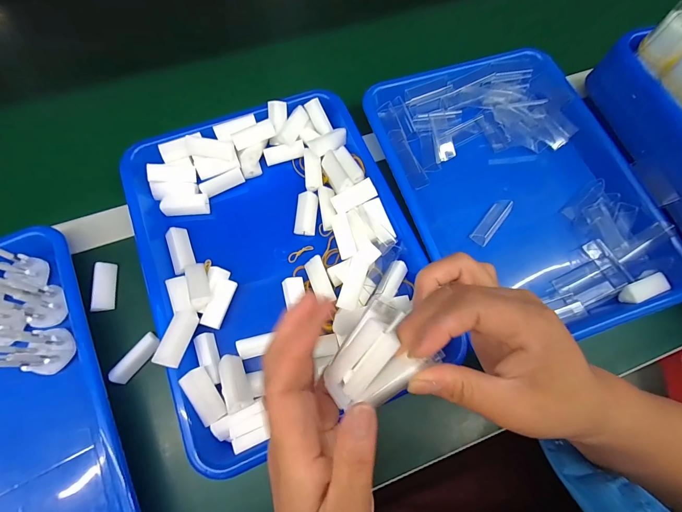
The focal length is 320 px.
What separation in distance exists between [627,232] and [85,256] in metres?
0.56

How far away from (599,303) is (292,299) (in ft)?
1.05

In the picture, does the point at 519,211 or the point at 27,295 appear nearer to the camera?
the point at 27,295

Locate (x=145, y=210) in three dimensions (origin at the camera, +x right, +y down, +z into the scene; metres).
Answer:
(-0.198, -0.046, 0.325)

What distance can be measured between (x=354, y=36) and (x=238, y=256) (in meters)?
1.72

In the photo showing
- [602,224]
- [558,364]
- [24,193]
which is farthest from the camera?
[24,193]

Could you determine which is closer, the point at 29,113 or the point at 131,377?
the point at 131,377

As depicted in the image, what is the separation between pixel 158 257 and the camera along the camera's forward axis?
1.024 ft

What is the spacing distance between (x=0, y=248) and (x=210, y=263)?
17.5cm

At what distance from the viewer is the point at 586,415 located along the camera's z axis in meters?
0.16

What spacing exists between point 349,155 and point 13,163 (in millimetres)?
1399

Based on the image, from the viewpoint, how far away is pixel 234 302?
12.33 inches

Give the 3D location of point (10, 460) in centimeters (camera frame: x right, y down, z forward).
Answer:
(-27.5, 16.9, 26.8)

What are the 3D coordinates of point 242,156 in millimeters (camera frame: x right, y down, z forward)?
(-106, -106, 346)

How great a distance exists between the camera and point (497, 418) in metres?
0.17

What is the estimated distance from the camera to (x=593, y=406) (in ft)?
0.55

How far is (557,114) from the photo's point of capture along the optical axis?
0.39 meters

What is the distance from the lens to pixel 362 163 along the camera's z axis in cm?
34.8

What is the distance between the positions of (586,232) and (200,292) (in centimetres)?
40.0

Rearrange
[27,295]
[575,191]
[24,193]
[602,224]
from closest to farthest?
1. [27,295]
2. [602,224]
3. [575,191]
4. [24,193]

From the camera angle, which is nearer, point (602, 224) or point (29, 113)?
point (602, 224)

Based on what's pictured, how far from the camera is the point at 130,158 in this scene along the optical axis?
0.33 m

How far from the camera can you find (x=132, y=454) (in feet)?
0.90
